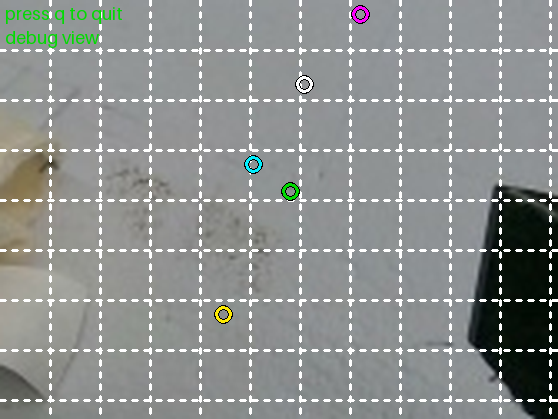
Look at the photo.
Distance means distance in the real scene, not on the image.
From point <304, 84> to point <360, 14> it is 1.8 inches.
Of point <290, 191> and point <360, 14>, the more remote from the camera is point <360, 14>.
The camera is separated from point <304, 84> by 9.1 inches.
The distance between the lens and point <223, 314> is 6.7 inches.
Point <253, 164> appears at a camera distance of 8.1 inches.
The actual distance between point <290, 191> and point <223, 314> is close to 1.8 inches.
